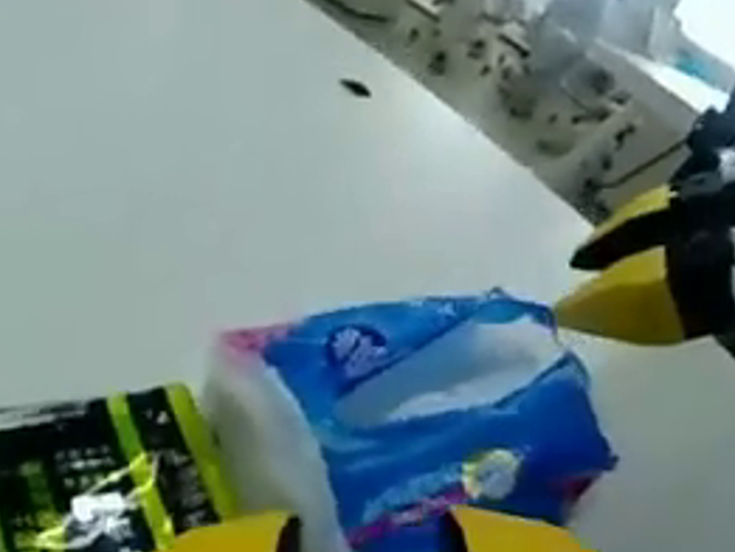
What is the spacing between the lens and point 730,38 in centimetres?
333.0

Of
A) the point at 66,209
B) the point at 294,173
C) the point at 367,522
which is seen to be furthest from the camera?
the point at 294,173

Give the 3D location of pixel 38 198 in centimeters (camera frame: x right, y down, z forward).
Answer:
(-15.8, -3.6, 25.1)

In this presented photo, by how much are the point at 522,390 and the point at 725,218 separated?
0.098m

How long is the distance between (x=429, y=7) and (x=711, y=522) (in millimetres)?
4001

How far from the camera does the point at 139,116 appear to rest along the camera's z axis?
33.9 centimetres

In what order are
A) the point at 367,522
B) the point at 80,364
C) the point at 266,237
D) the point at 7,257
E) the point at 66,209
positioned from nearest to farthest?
the point at 367,522
the point at 80,364
the point at 7,257
the point at 66,209
the point at 266,237

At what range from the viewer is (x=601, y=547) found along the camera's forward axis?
0.713ft

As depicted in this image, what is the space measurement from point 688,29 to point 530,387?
14.230ft

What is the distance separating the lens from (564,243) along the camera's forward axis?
42.3cm

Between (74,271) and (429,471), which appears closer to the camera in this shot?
(429,471)

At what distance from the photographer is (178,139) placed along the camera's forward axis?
33.6 centimetres

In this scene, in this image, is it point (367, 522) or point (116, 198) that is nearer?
point (367, 522)

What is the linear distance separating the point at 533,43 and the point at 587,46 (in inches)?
17.86

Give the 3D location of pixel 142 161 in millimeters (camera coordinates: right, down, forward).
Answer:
(-124, -62, 305)

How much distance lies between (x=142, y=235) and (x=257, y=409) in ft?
0.431

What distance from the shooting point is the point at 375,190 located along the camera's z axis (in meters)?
0.376

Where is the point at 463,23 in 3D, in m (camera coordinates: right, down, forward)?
(0.594, -1.563, 3.427)

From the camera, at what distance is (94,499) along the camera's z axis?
6.28 inches

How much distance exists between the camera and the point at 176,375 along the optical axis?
212 mm

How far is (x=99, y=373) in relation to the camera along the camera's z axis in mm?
199

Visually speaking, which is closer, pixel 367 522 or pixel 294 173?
pixel 367 522

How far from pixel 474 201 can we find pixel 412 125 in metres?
0.108
